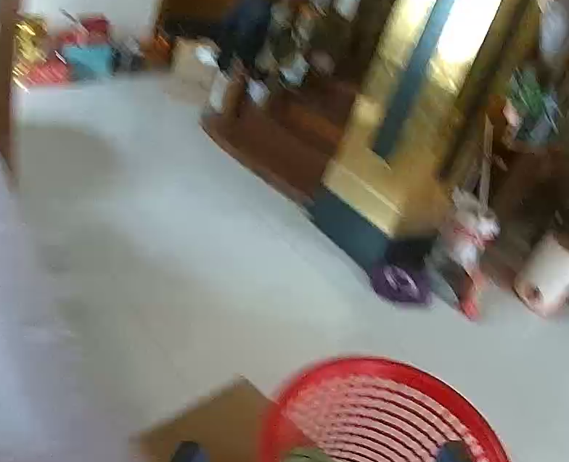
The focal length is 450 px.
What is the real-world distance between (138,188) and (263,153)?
0.870m

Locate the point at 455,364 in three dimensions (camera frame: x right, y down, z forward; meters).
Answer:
(0.689, 0.520, 1.640)

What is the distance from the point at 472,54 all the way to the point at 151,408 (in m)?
1.632

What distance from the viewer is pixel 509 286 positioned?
92.85 inches

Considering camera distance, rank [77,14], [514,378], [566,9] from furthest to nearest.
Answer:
1. [77,14]
2. [566,9]
3. [514,378]

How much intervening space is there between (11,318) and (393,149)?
1727 mm

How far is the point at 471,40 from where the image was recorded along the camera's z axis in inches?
58.53

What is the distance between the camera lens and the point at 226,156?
2746 millimetres

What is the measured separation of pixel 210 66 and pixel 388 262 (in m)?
2.174

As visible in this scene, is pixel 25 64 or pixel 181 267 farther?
pixel 25 64

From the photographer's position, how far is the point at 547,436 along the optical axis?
141.0 cm

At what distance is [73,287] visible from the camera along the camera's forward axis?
1468mm

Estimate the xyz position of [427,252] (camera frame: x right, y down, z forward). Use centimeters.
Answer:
(72.2, 9.5, 218.0)

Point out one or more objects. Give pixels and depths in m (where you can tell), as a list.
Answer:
- bucket (548, 283): 2.179 m
- cardboard box (210, 424): 0.463 m
- red mesh basket (399, 402)
- gold pillar (414, 69): 1.710 m

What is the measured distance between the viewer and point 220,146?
2867 millimetres

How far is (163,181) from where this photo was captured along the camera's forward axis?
2.282 m

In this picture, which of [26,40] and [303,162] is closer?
[303,162]

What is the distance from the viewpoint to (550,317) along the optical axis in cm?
221.6
